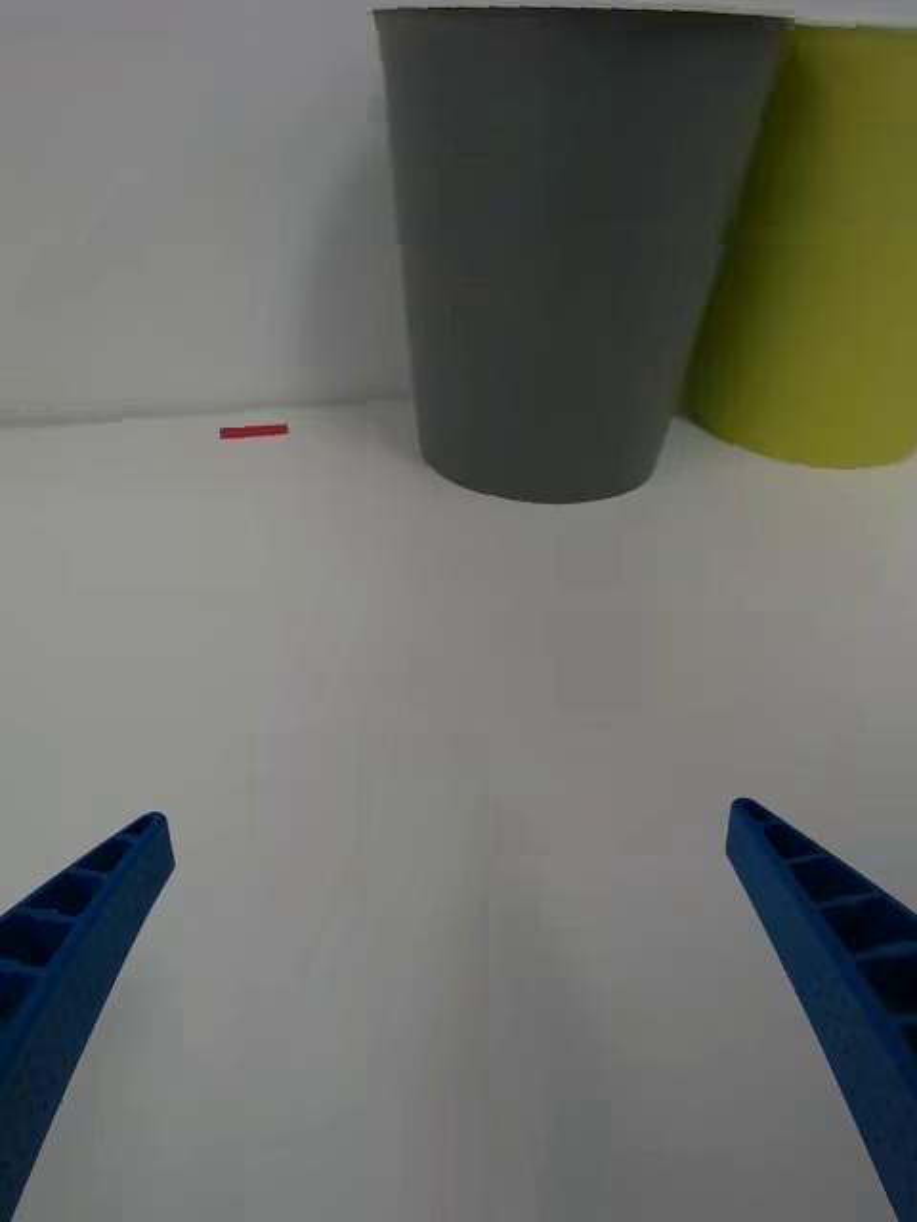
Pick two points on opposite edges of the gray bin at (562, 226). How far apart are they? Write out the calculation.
Physical size ≈ 22.6 cm
Edges: (579, 10), (579, 499)
Size in pixels = 499 - 10 = 489 px
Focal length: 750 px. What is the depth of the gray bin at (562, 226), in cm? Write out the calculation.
Depth = focal length × physical size / size in pixels = 750 × 22.6 / 489 = 34.7 cm
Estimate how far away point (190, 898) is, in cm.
22.1
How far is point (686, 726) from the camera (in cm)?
28.7
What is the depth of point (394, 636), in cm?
33.1
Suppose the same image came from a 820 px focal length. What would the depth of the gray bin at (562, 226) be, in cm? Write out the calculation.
Depth = focal length × physical size / size in pixels = 820 × 22.6 / 489 = 37.9 cm
